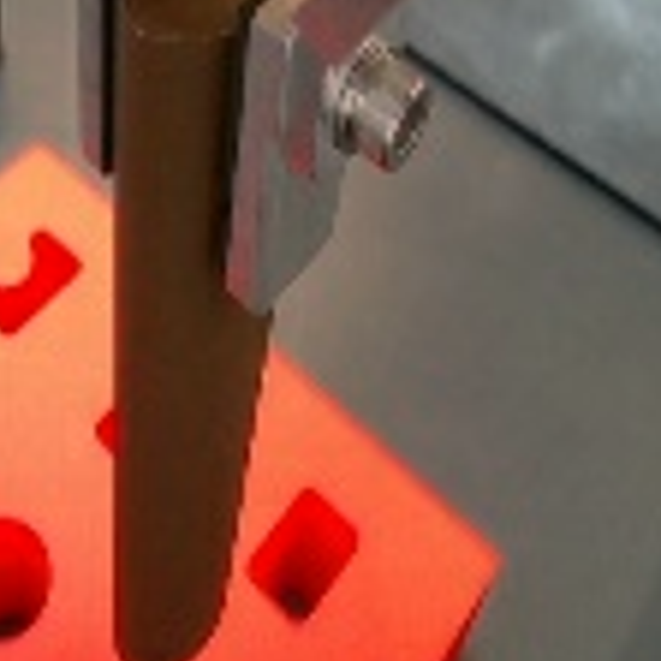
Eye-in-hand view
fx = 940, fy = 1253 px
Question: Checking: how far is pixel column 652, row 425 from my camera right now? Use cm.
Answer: 43.2 cm.

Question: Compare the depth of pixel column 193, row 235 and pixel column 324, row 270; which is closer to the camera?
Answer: Pixel column 193, row 235.

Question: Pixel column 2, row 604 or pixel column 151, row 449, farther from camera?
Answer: Pixel column 2, row 604.

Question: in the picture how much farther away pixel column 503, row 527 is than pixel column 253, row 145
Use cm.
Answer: 27.3 cm.

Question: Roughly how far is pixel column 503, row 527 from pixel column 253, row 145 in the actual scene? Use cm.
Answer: 29.4 cm.

